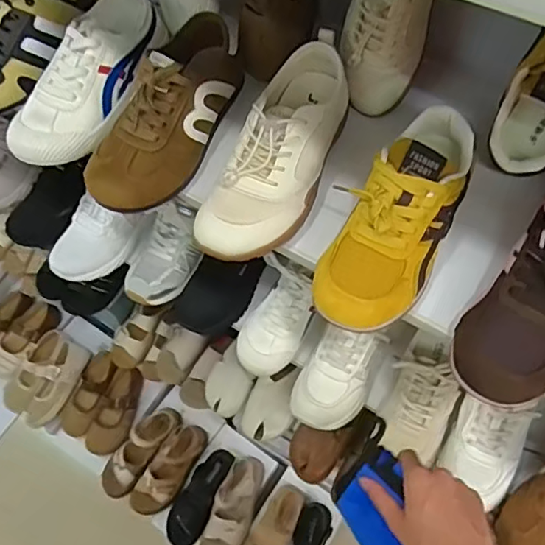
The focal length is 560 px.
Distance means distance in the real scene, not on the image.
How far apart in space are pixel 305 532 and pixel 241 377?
1.481 feet

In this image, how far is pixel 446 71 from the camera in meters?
0.623

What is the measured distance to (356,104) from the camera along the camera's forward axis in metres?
0.615

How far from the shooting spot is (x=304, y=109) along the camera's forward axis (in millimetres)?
535

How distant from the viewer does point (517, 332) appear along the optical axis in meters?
0.453

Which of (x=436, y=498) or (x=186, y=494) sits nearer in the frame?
(x=436, y=498)

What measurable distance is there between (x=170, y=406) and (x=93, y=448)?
9.17 inches

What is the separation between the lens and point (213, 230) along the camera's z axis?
0.528 m

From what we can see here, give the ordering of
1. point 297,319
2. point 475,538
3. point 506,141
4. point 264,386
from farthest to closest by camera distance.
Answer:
1. point 264,386
2. point 297,319
3. point 506,141
4. point 475,538

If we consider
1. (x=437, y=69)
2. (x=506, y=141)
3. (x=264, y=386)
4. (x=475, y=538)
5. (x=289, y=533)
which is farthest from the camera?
(x=289, y=533)

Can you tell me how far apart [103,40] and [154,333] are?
919mm

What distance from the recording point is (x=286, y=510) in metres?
1.337

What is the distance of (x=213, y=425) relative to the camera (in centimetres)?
149.7

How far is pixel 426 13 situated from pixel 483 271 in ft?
0.837

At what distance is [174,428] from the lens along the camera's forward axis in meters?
1.466

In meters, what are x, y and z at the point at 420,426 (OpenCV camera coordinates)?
(0.193, 0.202, 0.735)

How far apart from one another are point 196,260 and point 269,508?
750mm

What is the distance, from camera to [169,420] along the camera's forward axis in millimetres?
1465

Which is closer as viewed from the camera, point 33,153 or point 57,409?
point 33,153

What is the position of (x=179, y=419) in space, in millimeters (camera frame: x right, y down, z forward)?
(-246, 388, 1481)

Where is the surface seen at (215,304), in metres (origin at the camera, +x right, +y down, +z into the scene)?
(-0.087, 0.049, 0.853)

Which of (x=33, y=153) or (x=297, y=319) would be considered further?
(x=297, y=319)

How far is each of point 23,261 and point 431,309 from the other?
1.361 metres
